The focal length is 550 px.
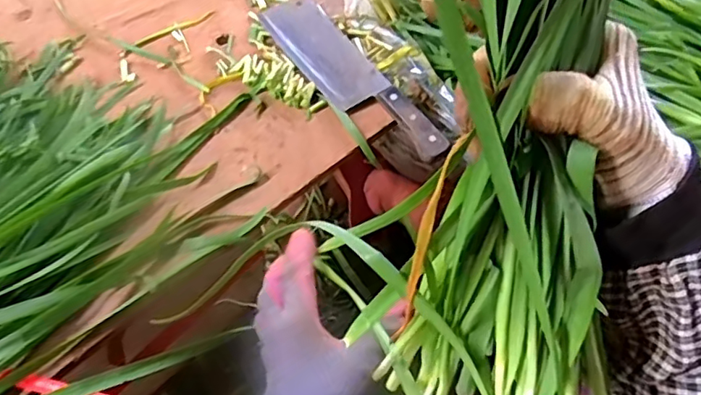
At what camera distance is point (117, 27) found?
647 millimetres

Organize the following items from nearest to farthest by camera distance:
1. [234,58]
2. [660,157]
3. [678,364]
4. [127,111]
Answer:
1. [660,157]
2. [678,364]
3. [127,111]
4. [234,58]

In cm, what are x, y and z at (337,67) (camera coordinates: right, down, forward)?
(-1.5, -14.6, 62.0)

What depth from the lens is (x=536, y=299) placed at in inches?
9.82

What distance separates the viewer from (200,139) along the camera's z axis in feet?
1.845

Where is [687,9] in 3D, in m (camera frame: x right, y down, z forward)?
(0.378, -0.210, 0.613)

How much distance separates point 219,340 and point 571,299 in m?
0.341

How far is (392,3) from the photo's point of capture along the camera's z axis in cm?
65.7

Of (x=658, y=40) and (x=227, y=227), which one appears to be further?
(x=658, y=40)

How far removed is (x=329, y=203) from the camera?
95.6cm

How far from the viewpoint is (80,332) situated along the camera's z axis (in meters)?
0.457

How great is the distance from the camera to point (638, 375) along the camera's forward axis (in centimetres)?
29.0

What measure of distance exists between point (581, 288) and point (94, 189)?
435 mm

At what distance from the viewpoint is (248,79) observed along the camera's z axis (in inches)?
23.74

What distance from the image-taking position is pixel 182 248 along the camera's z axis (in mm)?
486

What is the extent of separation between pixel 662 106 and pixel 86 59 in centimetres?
60.5

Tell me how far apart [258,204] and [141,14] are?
0.318m

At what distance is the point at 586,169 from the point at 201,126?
16.89 inches

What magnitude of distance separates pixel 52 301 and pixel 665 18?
26.01 inches

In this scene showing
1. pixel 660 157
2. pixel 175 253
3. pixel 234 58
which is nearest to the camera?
pixel 660 157

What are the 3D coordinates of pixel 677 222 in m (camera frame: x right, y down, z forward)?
(0.152, 0.012, 0.256)

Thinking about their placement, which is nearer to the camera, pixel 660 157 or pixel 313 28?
pixel 660 157

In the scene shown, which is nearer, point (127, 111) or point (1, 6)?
point (127, 111)
